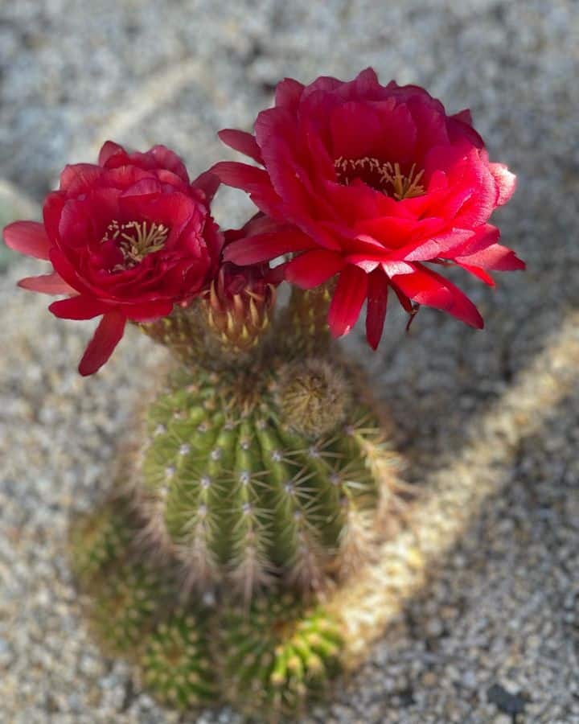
- Find the distance between the ribbed cactus stem at (260, 475) and the camera. Use cm.
- ~49.0 centimeters
- I'm checking: the flower center at (380, 176) further than 30 centimeters from the camera?
- yes
- How do the red petal at (438, 294) and the small cactus offshoot at (278, 654) compare, which is closer to the camera?
- the red petal
- Camera-to-surface at (490, 520) range, in cm?
- ~58.3 centimeters
- Which is nearer to the camera, would you say: the surface at (34, 549) or the surface at (85, 204)?
- the surface at (85, 204)
